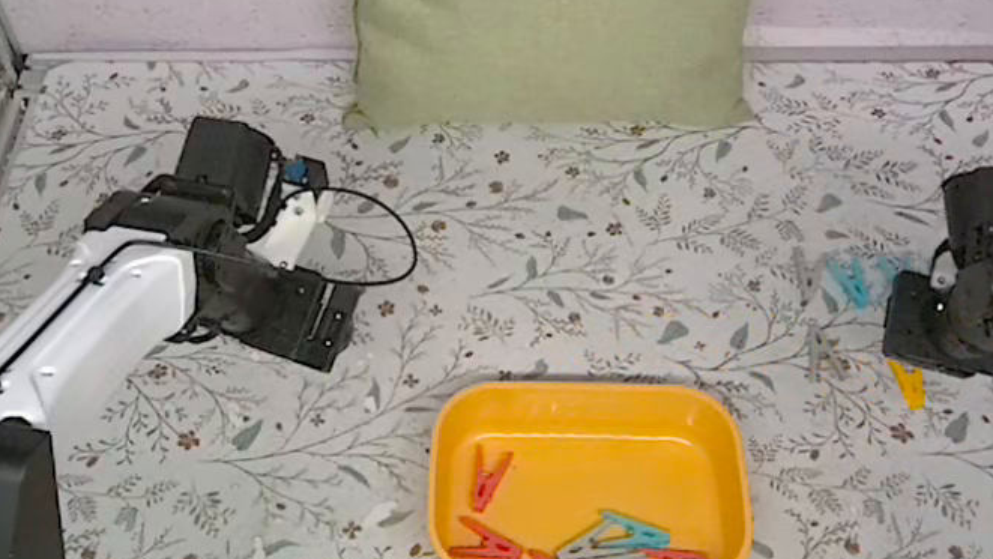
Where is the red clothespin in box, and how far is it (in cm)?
(485, 481), 91.9 cm
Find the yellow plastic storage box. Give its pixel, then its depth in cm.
(675, 456), 93.5 cm
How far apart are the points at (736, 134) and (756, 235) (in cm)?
13.0
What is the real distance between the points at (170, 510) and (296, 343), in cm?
21.8
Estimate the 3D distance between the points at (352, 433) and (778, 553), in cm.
36.5
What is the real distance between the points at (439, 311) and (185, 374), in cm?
23.4
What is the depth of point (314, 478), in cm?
93.3
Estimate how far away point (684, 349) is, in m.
1.012
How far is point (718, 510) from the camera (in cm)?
90.1
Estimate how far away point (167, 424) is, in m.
0.964
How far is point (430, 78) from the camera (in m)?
1.109
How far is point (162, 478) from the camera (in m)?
0.934
